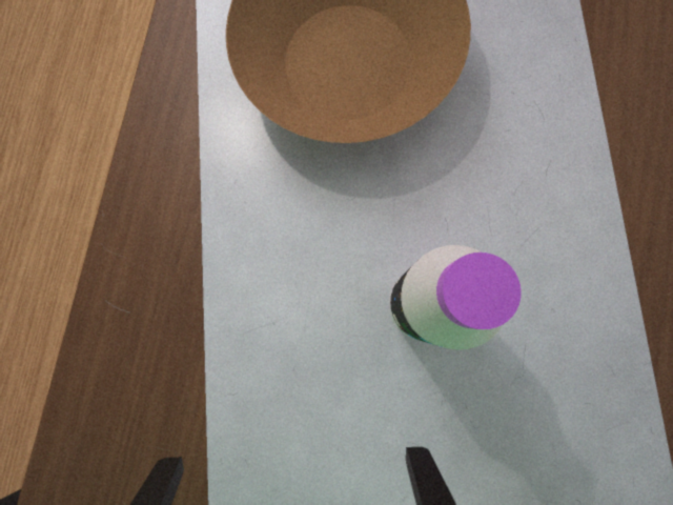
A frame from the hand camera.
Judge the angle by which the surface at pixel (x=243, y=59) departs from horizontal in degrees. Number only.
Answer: 49
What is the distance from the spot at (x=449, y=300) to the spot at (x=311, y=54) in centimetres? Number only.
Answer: 24.1
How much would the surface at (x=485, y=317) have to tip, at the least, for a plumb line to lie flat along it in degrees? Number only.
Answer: 90
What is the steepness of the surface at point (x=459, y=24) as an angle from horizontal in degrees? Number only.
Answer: 52
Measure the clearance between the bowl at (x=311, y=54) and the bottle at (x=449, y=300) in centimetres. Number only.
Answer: 8.3
